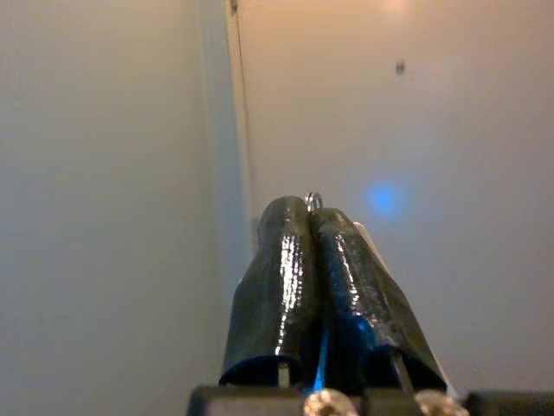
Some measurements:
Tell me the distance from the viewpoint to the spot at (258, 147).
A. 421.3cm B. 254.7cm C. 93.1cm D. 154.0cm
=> C
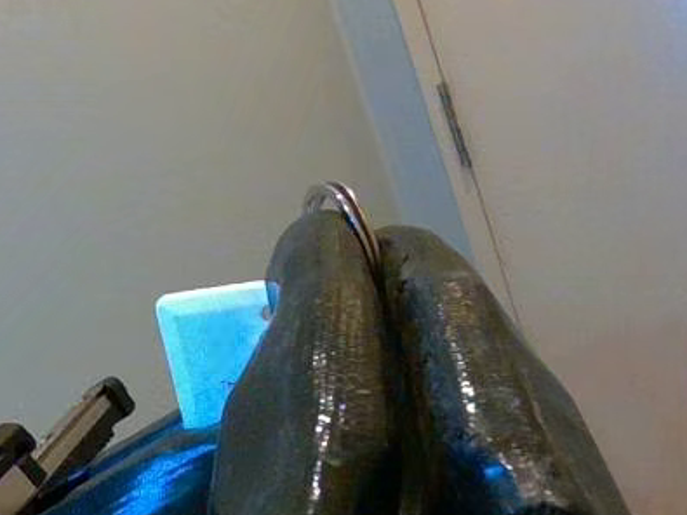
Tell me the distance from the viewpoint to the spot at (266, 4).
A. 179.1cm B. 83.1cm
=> B
